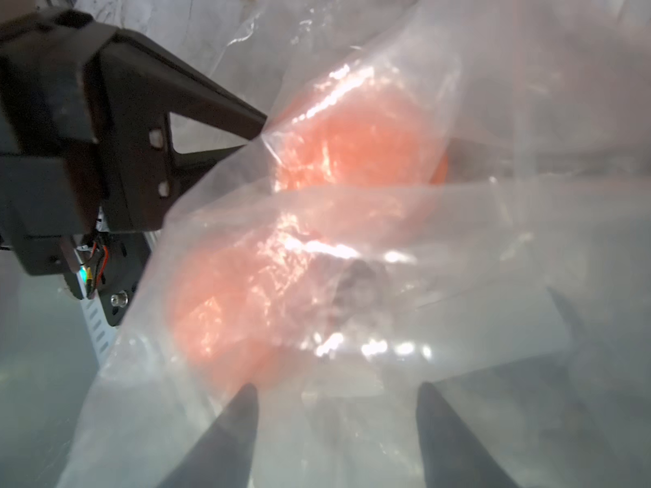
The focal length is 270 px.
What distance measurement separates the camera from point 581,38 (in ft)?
0.357

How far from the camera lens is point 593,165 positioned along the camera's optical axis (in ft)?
0.350

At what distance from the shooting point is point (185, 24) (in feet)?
0.754

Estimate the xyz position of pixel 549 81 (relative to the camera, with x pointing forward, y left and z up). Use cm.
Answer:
(11.3, -9.7, 6.5)

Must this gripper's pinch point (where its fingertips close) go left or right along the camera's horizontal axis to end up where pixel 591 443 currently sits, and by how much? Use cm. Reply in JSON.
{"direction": "right", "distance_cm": 10.4}

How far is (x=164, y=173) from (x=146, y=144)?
0.012 metres

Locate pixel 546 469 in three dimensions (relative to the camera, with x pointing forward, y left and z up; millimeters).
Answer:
(114, -96, -91)

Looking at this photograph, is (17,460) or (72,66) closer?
(72,66)

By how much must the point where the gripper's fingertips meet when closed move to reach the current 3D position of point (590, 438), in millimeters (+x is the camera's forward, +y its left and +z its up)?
(12, -104, -25)

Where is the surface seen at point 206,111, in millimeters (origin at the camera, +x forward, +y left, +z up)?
(113, 48, 50)

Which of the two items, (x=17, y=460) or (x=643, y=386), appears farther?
(x=17, y=460)

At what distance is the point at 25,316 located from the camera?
0.353 metres

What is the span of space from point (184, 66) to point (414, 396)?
0.176 metres

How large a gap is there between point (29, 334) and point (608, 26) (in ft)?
1.842

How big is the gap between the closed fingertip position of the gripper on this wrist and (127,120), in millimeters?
122

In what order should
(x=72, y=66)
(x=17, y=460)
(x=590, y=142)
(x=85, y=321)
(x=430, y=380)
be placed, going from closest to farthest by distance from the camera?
(x=72, y=66) → (x=590, y=142) → (x=430, y=380) → (x=85, y=321) → (x=17, y=460)

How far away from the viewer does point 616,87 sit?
0.340ft

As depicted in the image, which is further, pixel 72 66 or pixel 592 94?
pixel 592 94

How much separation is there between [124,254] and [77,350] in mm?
131

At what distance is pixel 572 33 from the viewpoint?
4.34 inches

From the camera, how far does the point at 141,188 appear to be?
12.0 centimetres

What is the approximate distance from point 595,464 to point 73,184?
0.225 metres

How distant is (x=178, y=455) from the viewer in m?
0.214

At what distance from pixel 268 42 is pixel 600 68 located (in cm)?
18.1

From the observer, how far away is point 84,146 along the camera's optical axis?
0.344ft

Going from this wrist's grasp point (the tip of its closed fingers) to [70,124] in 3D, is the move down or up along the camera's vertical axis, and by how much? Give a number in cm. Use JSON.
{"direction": "up", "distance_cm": 8.7}

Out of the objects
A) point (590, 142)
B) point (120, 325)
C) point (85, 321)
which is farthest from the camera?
point (85, 321)
